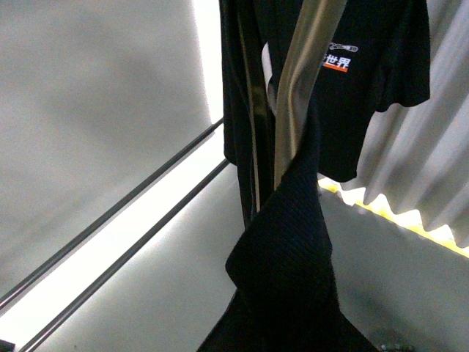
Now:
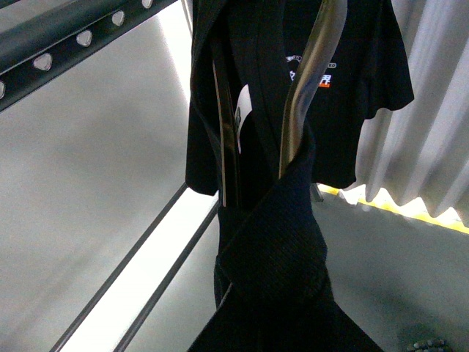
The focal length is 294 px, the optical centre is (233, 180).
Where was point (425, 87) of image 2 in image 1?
[443, 94]
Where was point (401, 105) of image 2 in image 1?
[416, 102]
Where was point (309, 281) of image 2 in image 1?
on the gripper
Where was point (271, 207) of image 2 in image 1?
on the gripper
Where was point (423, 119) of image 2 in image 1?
[435, 126]
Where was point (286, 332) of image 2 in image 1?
on the gripper
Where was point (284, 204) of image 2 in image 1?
on the gripper
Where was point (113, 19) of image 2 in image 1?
out of view
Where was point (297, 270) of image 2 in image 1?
on the gripper
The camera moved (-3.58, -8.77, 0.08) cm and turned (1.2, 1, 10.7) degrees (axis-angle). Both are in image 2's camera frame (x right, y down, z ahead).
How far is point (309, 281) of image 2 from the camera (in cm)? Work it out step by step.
Match in image 1: it moves with the camera, so can't triangulate
Depth by eye: about 6.6 cm
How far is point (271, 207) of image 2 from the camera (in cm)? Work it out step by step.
Match in image 1: it moves with the camera, so can't triangulate
Depth by eye: about 6.5 cm
